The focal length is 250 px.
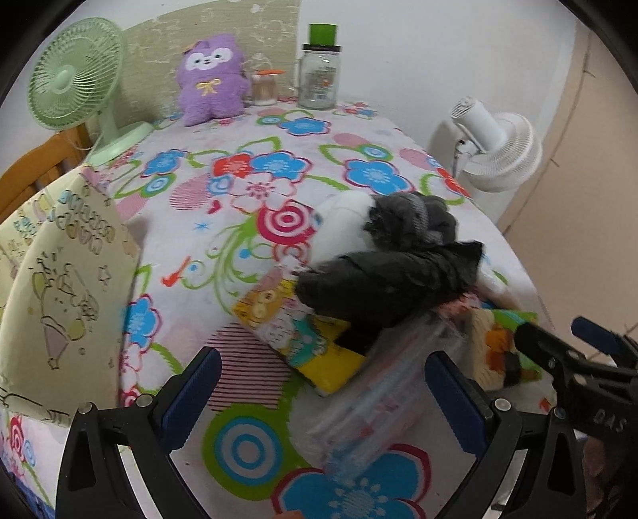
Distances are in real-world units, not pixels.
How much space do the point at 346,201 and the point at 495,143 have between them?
0.607m

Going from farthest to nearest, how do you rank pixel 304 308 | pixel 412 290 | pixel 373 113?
1. pixel 373 113
2. pixel 304 308
3. pixel 412 290

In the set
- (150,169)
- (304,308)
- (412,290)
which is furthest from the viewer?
(150,169)

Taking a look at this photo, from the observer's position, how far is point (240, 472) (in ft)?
0.313

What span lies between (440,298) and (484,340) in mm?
49

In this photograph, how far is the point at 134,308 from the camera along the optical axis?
0.143 m

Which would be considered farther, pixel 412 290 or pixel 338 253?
pixel 338 253

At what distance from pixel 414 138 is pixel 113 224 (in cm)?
78.3

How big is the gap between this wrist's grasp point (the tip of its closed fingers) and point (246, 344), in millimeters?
46

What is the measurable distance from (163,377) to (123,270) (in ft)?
0.283

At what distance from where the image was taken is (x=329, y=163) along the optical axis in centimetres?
26.4

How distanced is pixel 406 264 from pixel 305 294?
46 millimetres

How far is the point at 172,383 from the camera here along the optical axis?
0.245ft

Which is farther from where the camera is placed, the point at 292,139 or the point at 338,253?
the point at 292,139

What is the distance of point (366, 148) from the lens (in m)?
0.299

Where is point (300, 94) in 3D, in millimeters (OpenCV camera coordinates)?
(-41, -358, 378)

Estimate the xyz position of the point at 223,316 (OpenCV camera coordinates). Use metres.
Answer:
(-0.063, 0.024, 0.149)

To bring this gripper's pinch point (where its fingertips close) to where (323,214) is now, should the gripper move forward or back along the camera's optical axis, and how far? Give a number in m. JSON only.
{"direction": "forward", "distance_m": 0.050}

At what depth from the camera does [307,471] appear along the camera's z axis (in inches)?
3.95

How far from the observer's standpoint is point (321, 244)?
15.3cm

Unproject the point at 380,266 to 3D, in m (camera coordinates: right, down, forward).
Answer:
(0.025, -0.005, 0.102)

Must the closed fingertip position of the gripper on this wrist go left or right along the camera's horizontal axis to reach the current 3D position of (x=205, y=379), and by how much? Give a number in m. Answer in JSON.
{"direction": "left", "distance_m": 0.049}

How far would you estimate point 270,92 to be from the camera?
1.293 feet

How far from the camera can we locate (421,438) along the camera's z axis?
112 mm

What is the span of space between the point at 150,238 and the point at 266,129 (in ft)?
0.811

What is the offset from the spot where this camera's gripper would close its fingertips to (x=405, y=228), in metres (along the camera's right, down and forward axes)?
(0.048, -0.063, 0.001)

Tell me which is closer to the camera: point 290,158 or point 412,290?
point 412,290
